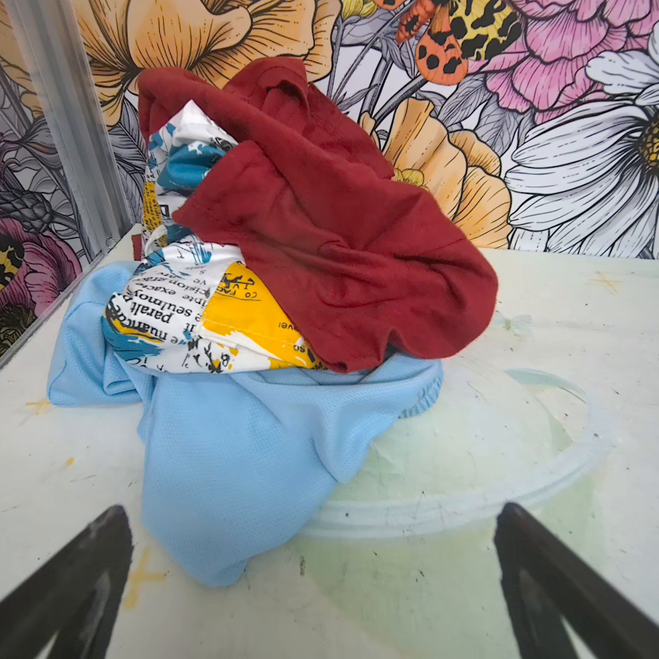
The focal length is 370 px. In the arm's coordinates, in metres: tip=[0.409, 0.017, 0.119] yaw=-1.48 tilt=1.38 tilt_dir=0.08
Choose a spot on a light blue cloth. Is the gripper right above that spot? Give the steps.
Light blue cloth: at (235, 456)
Going straight down, the gripper lands at: (306, 656)
Offset right in the image ~ -0.036 m
Offset up in the image ~ 0.065 m
Image right, in the arm's axes = (cos(yaw), sin(yaw)) = (cos(-1.48), sin(-1.48)) = (0.091, -0.996)
Image up, in the arm's axes = (-sin(yaw), cos(yaw)) = (0.996, 0.091)
Move = offset right * image right + offset up * image up = -0.036 * (0.091, -0.996) + 0.065 * (0.996, 0.091) = (0.061, 0.042) m
Goal = tip + move = (0.409, 0.017) + (0.061, 0.042) = (0.470, 0.059) m
Distance to move = sqrt(0.061**2 + 0.042**2) = 0.074 m
Lined up (within 0.02 m)? 0.074 >= 0.02, so no
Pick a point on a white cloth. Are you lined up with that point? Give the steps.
White cloth: at (177, 319)
Going straight down, the gripper lands at: (306, 656)
Offset right in the image ~ -0.068 m
Offset up in the image ~ 0.106 m
Image right, in the arm's axes = (cos(yaw), sin(yaw)) = (cos(-1.48), sin(-1.48)) = (0.091, -0.996)
Image up, in the arm's axes = (-sin(yaw), cos(yaw)) = (0.996, 0.091)
Move = offset right * image right + offset up * image up = -0.068 * (0.091, -0.996) + 0.106 * (0.996, 0.091) = (0.099, 0.077) m
Goal = tip + move = (0.409, 0.017) + (0.099, 0.077) = (0.508, 0.094) m
Distance to move = sqrt(0.099**2 + 0.077**2) = 0.125 m
Lined up (within 0.02 m)? 0.125 >= 0.02, so no
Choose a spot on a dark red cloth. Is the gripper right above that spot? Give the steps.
Dark red cloth: at (332, 228)
Going straight down, the gripper lands at: (306, 656)
Offset right in the image ~ 0.012 m
Offset up in the image ~ 0.162 m
Image right, in the arm's axes = (cos(yaw), sin(yaw)) = (cos(-1.48), sin(-1.48)) = (0.091, -0.996)
Image up, in the arm's axes = (-sin(yaw), cos(yaw)) = (0.996, 0.091)
Move = offset right * image right + offset up * image up = 0.012 * (0.091, -0.996) + 0.162 * (0.996, 0.091) = (0.162, 0.003) m
Goal = tip + move = (0.409, 0.017) + (0.162, 0.003) = (0.571, 0.020) m
Distance to move = sqrt(0.162**2 + 0.003**2) = 0.162 m
Lined up (within 0.02 m)? 0.162 >= 0.02, so no
